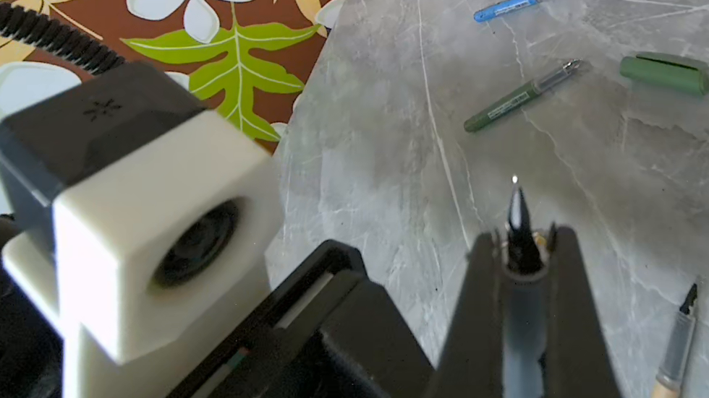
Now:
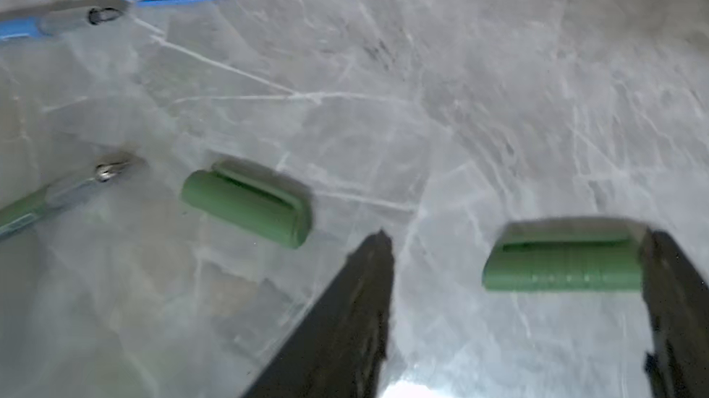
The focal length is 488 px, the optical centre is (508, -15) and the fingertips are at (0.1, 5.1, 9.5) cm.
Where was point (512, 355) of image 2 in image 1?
out of view
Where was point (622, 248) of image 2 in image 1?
out of view
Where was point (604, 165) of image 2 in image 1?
out of view
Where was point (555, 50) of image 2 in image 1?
out of view
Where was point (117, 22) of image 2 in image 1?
out of view
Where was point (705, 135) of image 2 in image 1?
out of view
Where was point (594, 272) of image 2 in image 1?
out of view
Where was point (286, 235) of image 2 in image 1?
[695, 84]
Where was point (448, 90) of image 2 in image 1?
out of view
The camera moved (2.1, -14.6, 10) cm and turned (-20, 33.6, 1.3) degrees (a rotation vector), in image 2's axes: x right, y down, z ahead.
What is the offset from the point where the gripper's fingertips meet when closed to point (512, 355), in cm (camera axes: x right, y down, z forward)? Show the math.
Same point in image 1: out of view, so can't triangulate
Estimated depth: about 18.0 cm
Right of the camera: about 0.1 cm
Down from the camera: about 12.8 cm
From the fingertips = (right, down, depth) - fingertips = (0.1, 12.8, 18.0) - (0.1, 5.1, 9.5) = (0.0, 7.7, 8.5) cm
Between the fingers? no
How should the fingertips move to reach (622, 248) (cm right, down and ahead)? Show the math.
Same point in image 1: out of view, so can't triangulate
Estimated depth: about 17.0 cm
Right of the camera: about 4.0 cm
Down from the camera: about 8.6 cm
From the fingertips = (right, down, depth) - fingertips = (4.0, 8.6, 17.0) - (0.1, 5.1, 9.5) = (3.9, 3.5, 7.5) cm
Between the fingers? no
